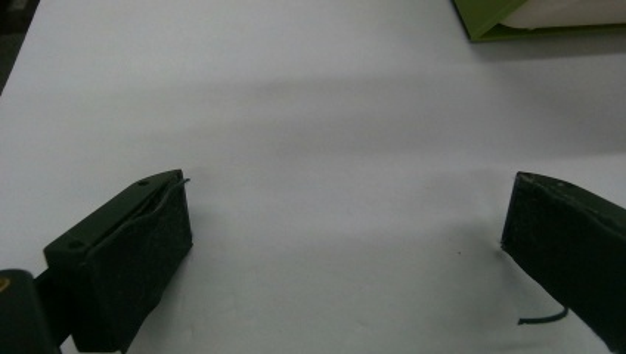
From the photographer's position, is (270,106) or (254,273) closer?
(254,273)

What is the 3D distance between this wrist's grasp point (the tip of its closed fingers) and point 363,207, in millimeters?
14

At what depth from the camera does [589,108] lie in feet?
0.40

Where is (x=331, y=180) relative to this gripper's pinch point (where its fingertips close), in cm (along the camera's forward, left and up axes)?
(-0.7, 0.4, 0.1)

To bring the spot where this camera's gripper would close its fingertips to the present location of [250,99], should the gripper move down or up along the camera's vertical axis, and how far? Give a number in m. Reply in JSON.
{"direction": "up", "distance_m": 0.031}

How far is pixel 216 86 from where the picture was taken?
0.12 m

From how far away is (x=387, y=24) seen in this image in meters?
0.14

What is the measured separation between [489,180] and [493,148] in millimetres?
14

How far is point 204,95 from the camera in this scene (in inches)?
4.66

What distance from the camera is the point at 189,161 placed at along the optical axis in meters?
0.11

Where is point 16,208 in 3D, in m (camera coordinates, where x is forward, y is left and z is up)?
(0.098, 0.091, -0.010)

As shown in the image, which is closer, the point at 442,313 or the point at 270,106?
the point at 442,313

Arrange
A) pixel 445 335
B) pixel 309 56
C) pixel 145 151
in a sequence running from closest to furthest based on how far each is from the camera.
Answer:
1. pixel 445 335
2. pixel 145 151
3. pixel 309 56

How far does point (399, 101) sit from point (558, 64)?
71 millimetres

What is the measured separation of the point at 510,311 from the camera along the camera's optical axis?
0.292 ft

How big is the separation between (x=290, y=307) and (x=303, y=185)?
0.04 meters

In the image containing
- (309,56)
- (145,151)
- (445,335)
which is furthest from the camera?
(309,56)

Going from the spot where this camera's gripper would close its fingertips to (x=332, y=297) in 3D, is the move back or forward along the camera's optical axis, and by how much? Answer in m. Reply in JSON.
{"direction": "back", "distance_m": 0.022}

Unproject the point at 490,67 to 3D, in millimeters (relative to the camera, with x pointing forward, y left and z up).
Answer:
(128, -71, 44)

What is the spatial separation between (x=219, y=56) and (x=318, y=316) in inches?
4.01

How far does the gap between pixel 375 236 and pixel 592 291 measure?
5.0 centimetres

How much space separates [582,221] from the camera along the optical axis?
2.51 inches

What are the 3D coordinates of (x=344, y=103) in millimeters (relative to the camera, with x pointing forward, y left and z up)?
(118, -12, 27)

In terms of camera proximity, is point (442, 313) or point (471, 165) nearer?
point (442, 313)

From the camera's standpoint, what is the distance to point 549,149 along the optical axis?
11.2cm

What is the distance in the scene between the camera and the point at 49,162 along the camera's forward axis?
105mm

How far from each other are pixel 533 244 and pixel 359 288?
0.04 metres
